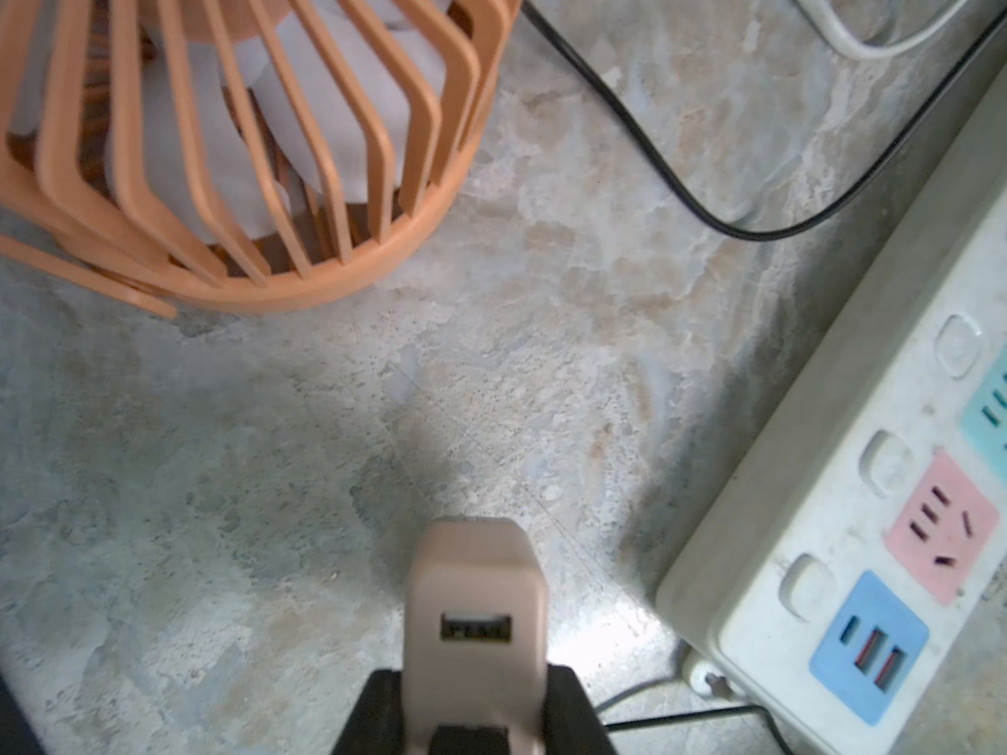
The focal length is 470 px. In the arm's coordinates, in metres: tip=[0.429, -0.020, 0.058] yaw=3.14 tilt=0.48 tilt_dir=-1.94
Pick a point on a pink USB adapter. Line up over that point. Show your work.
Pink USB adapter: pixel (474, 599)
Going straight down, the gripper lands at: (472, 686)
Gap right in the picture ≈ -0.002 m
Gap up in the picture ≈ 0.024 m
Picture right, in the arm's axes = (cos(yaw), sin(yaw)) = (cos(3.14), sin(3.14)) = (-1.000, 0.002)
Picture up, in the arm's axes = (-sin(yaw), cos(yaw)) = (-0.002, -1.000)
Move = gap right · picture right + gap up · picture up = -0.002 · (-1.000, 0.002) + 0.024 · (-0.002, -1.000) = (0.002, -0.024) m
New position = tip + move = (0.429, -0.020) + (0.002, -0.024) = (0.431, -0.044) m
Length of the move = √(0.002² + (-0.024)²) = 0.024 m
Lined up before the move (within 0.02 m)? 0.024 ≥ 0.02, so no
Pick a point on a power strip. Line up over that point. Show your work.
Power strip: pixel (772, 506)
Going straight down, the gripper lands at: (472, 686)
Gap right in the picture ≈ 0.092 m
Gap up in the picture ≈ 0.027 m
Picture right, in the arm's axes = (cos(yaw), sin(yaw)) = (cos(3.14), sin(3.14)) = (-1.000, 0.002)
Picture up, in the arm's axes = (-sin(yaw), cos(yaw)) = (-0.002, -1.000)
Move = gap right · picture right + gap up · picture up = 0.092 · (-1.000, 0.002) + 0.027 · (-0.002, -1.000) = (-0.092, -0.027) m
New position = tip + move = (0.429, -0.020) + (-0.092, -0.027) = (0.337, -0.047) m
Length of the move = √((-0.092)² + (-0.027)²) = 0.096 m
Lined up before the move (within 0.02 m)? 0.096 ≥ 0.02, so no
